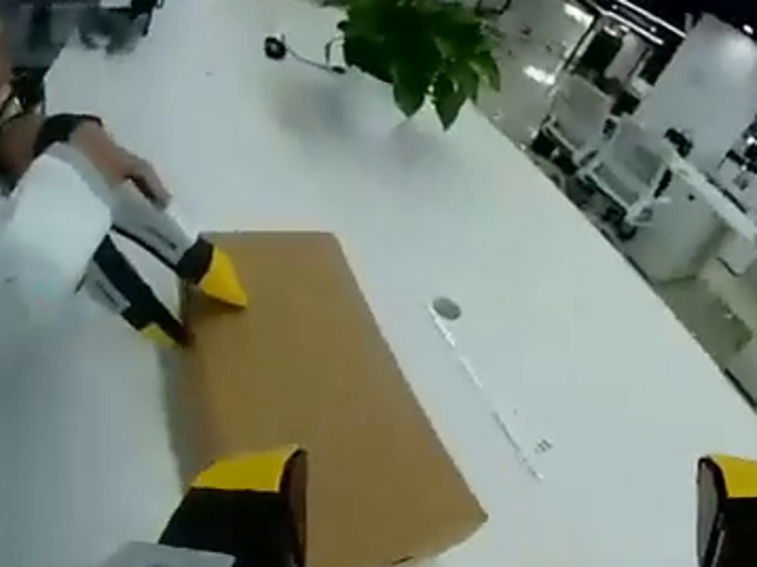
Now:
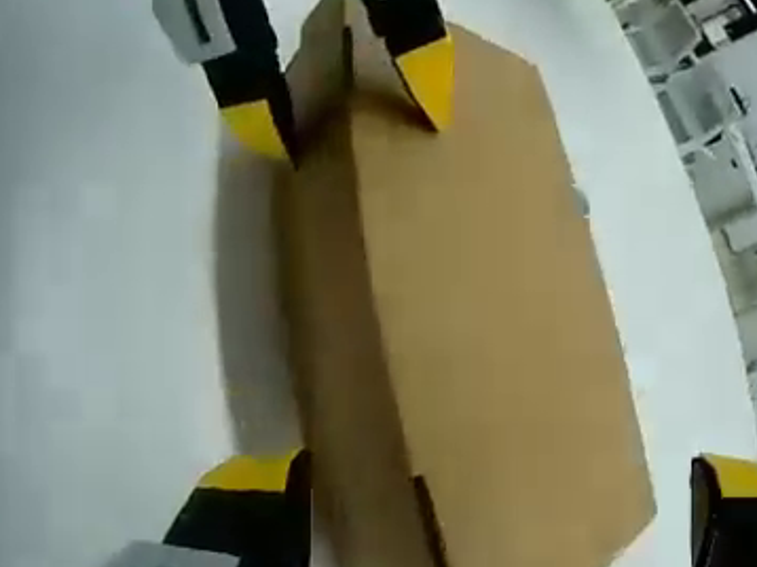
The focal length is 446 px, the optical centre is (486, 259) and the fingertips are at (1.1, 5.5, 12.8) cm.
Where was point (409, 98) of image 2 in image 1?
[215, 299]
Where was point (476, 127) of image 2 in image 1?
[283, 298]
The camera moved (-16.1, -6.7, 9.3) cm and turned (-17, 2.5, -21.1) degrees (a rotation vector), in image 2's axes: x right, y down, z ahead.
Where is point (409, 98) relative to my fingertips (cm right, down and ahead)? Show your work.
Match in image 1: (215, 299)
Lens distortion: too large to triangulate
Depth by eye ≈ 17.6 cm
Right of the camera ≈ -3.2 cm
Down from the camera ≈ -6.7 cm
From the fingertips = (right, down, depth) - fingertips = (-3.2, -6.7, 17.6) - (1.1, 5.5, 12.8) = (-4.3, -12.2, 4.8) cm
Would closing now pinch that exact spot? no
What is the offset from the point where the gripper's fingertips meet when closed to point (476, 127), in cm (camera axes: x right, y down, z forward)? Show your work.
Match in image 1: (283, 298)
Lens distortion: too large to triangulate
Depth by eye ≈ 20.2 cm
Right of the camera = (x - centre x) · depth / focal length = (476 - 486) · 20.2 / 446 = -0.5 cm
Down from the camera = (y - centre y) · depth / focal length = (127 - 259) · 20.2 / 446 = -6.0 cm
From the fingertips = (right, down, depth) - fingertips = (-0.5, -6.0, 20.2) - (1.1, 5.5, 12.8) = (-1.6, -11.5, 7.4) cm
Would closing now pinch that exact spot? no
